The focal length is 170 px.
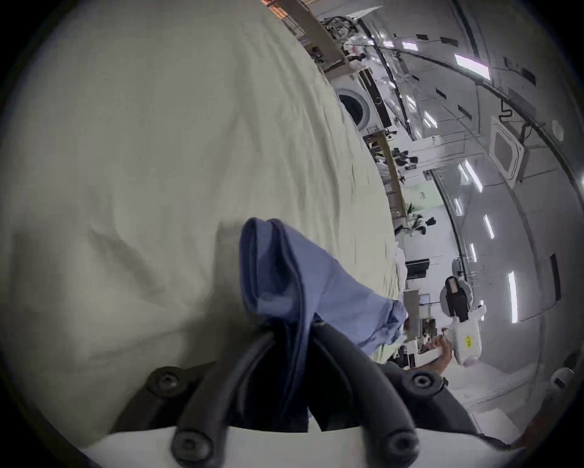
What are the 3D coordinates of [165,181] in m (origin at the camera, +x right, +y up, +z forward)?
(-0.065, 0.027, 0.072)

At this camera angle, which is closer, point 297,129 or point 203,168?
point 203,168

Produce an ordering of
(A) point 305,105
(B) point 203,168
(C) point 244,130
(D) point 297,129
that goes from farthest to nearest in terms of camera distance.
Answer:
(A) point 305,105 → (D) point 297,129 → (C) point 244,130 → (B) point 203,168

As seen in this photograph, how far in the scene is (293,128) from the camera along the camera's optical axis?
0.188 m

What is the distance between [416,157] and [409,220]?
169.2cm

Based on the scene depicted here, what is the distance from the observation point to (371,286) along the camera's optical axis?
1.265 feet

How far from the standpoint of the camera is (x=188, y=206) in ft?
0.271

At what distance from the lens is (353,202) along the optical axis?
0.343m

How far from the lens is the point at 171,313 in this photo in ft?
0.221

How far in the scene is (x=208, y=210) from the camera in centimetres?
9.3

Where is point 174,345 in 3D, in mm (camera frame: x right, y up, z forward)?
(-62, -58, 65)

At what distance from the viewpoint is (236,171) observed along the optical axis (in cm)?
11.3

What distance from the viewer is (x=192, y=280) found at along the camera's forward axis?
80 millimetres

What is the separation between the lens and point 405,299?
10.053ft

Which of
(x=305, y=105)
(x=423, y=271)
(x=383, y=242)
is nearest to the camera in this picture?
(x=305, y=105)

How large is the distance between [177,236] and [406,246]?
5.646m

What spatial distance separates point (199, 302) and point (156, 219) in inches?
1.93

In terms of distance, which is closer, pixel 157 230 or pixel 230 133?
pixel 157 230

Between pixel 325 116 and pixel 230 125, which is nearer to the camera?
pixel 230 125

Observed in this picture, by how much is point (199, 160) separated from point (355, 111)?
1.583m

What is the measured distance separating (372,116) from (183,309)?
1670 mm

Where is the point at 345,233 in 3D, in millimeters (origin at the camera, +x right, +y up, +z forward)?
(89, 2, 279)

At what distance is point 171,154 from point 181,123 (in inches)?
0.92
